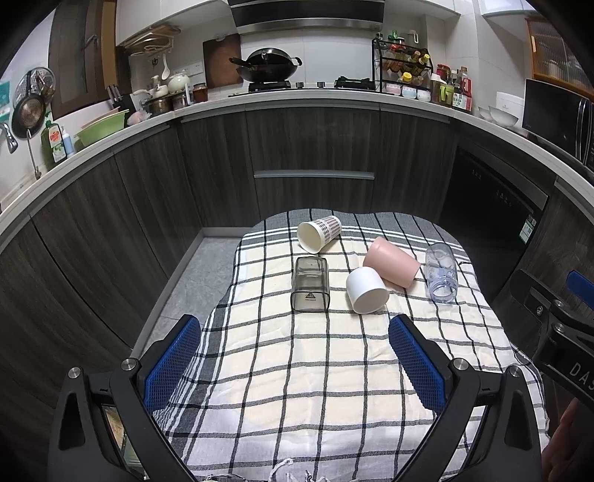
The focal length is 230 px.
The breadth of the patterned paper cup at pixel x=318, y=234 is about 62 millimeters.
For the smoky square cup at pixel x=310, y=284, the width is 74 millimeters.
Between the checked cloth at pixel x=316, y=371 and the pink cup at pixel x=392, y=262, the greater distance from the camera belongs to the pink cup.
From the camera's viewpoint, the farther of the white cup at pixel x=366, y=290 and the smoky square cup at pixel x=310, y=284 is the smoky square cup.
From one end to the other, the patterned paper cup at pixel x=318, y=234 is roughly 106 millimeters.
A straight line from the smoky square cup at pixel x=310, y=284 to the patterned paper cup at pixel x=318, y=234 would be 110 millimeters long.
